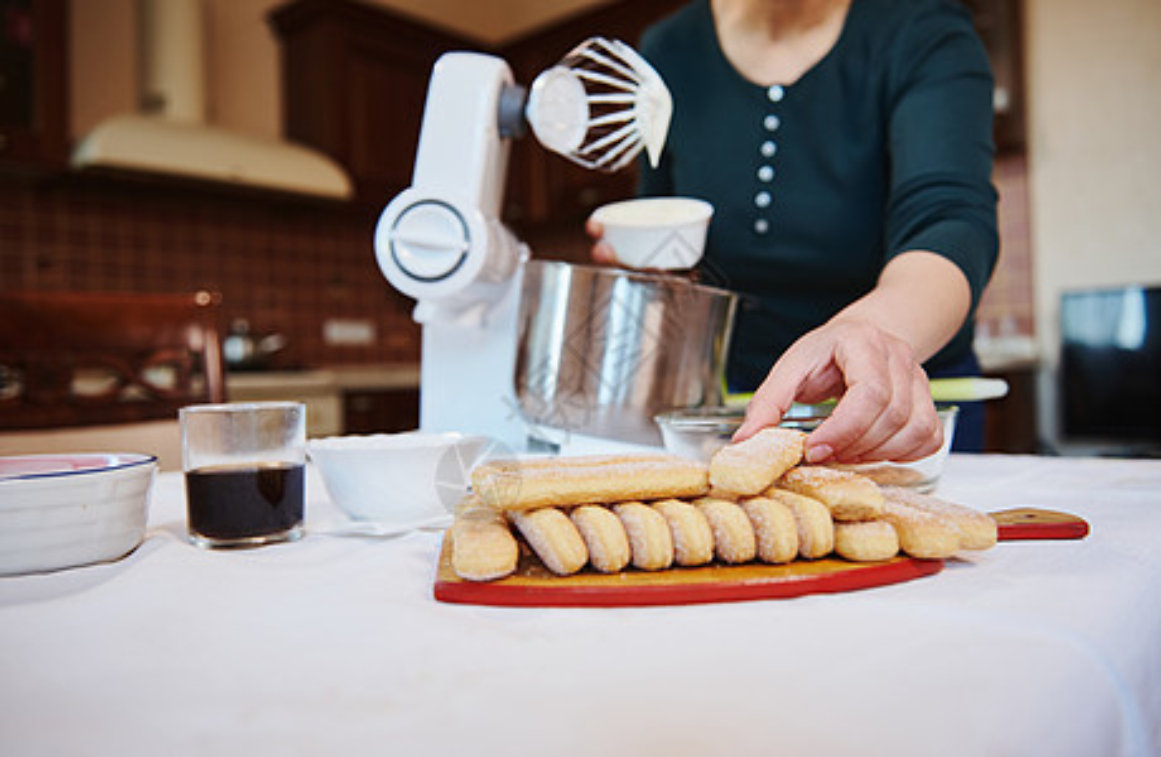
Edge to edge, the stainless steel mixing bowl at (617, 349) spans 6.7 inches.
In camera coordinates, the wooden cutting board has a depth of 20.6 inches.
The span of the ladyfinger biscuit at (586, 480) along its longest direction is 4.8 inches.
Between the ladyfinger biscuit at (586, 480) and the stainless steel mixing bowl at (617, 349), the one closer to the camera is the ladyfinger biscuit.
